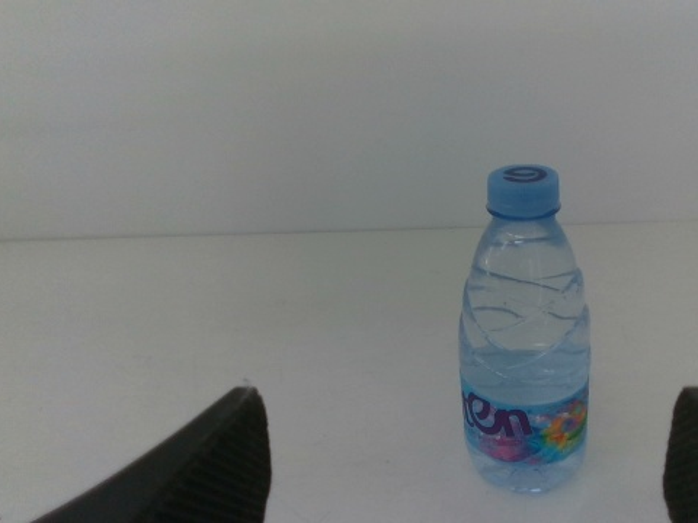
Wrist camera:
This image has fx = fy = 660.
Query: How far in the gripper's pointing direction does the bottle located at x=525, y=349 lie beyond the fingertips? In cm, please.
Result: 16.8 centimetres
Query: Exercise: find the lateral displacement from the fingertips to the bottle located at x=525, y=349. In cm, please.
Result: 3.6 centimetres to the right
